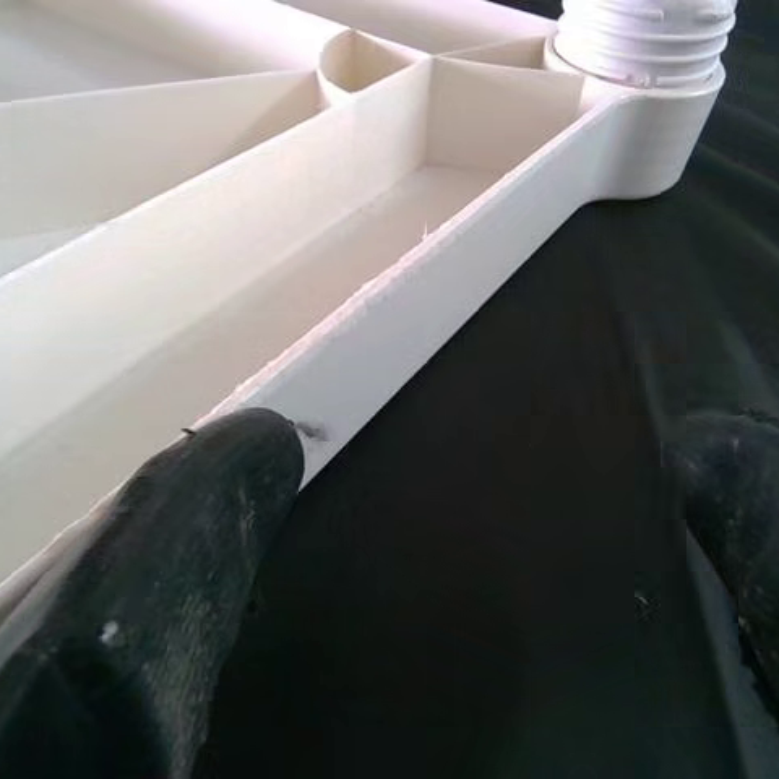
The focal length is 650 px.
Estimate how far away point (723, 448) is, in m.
0.082
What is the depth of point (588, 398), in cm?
15.8
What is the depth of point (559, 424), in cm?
15.1
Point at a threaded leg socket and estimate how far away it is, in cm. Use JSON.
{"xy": [646, 67], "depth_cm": 19.2}
